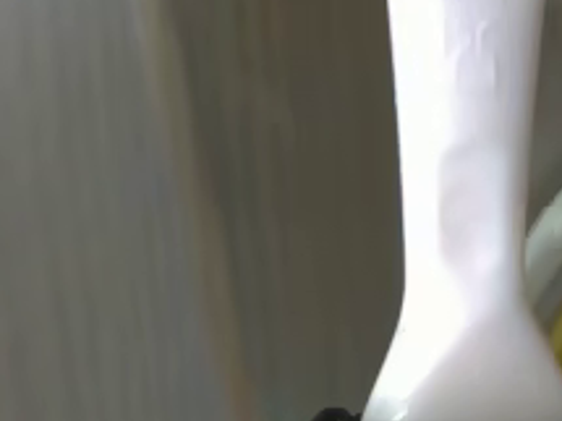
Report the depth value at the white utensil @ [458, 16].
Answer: 7 centimetres
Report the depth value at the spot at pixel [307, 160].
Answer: 17 centimetres
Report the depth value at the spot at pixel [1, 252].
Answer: 18 centimetres
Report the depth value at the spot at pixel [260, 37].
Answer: 16 centimetres
